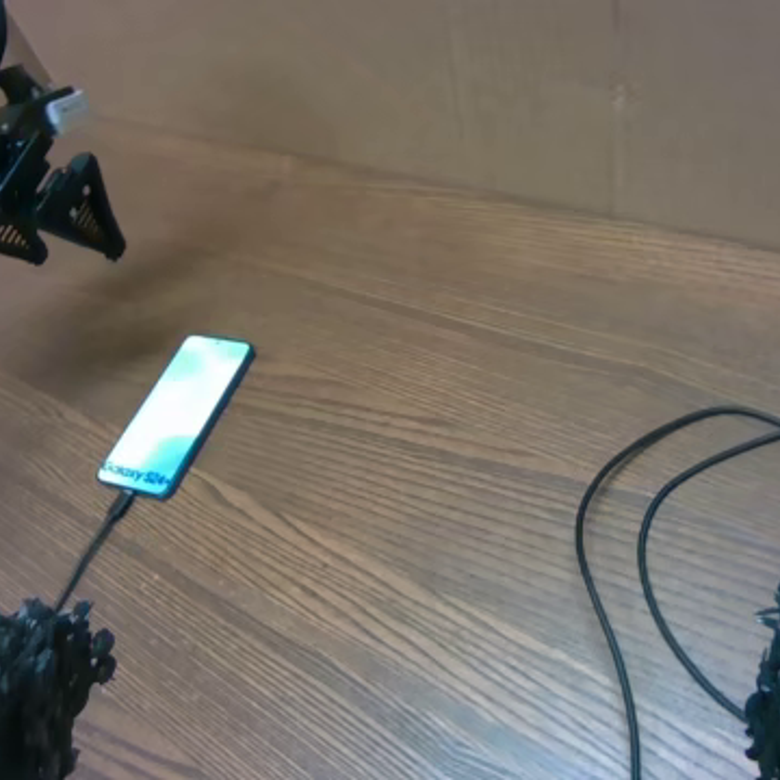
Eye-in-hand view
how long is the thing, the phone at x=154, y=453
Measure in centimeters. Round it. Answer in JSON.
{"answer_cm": 16}

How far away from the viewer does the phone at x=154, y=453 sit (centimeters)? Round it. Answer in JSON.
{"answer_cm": 57}

